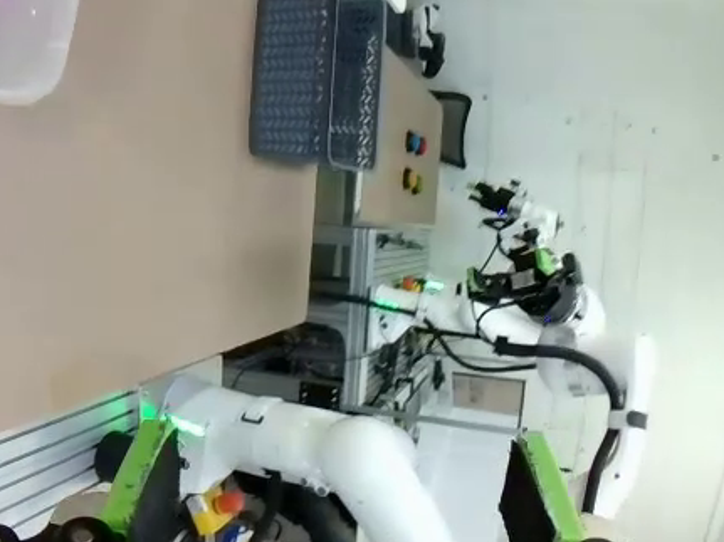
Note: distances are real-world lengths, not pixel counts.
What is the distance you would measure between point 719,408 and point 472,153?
2.215m

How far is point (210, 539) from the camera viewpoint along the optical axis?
1.034 meters

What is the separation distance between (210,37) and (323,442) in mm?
586

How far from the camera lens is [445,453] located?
204.5cm

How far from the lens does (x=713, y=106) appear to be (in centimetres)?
314.2

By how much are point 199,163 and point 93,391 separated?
315 mm

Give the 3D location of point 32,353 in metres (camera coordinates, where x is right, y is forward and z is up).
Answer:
(-0.305, 0.506, -0.076)

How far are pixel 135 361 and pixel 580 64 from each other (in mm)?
3464

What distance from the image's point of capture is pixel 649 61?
3.257 m

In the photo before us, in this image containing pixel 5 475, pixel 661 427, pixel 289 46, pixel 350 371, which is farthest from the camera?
pixel 661 427

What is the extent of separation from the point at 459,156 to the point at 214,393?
2940 mm

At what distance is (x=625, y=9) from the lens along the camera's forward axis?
3.267 meters

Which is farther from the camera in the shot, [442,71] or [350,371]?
[442,71]

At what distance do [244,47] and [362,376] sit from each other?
1.490 metres

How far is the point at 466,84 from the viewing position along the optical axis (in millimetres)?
3700

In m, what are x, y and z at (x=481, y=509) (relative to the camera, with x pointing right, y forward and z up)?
(0.405, 1.891, -0.784)

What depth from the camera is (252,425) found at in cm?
88.6

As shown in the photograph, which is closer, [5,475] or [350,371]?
[5,475]

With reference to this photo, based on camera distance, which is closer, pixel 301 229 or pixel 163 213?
pixel 163 213

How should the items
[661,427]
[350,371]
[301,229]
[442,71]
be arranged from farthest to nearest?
[442,71] → [661,427] → [350,371] → [301,229]

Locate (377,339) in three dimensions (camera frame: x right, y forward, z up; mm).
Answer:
(54, 2123, -240)

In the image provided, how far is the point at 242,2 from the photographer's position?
0.788m

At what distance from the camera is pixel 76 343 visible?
0.564 m
